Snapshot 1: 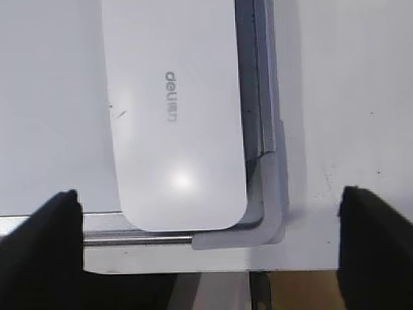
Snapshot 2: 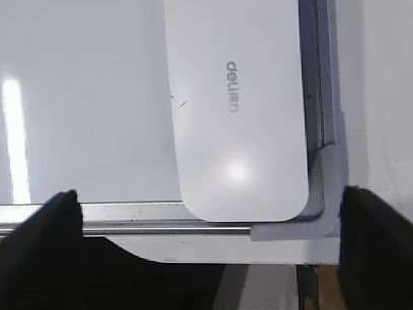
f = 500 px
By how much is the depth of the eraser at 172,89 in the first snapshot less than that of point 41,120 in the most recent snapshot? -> 2.1 in
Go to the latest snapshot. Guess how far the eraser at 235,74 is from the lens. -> 8.6 in
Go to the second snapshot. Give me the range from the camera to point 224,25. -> 8.5 in
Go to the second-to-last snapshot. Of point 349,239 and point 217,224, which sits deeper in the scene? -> Point 217,224
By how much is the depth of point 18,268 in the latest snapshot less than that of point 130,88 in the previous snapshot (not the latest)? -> 5.3 in
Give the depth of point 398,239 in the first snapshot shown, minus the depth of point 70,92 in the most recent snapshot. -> -6.9 in
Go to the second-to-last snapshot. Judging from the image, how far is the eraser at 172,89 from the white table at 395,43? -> 4.5 in
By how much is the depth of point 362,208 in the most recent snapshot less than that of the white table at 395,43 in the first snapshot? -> 5.5 in
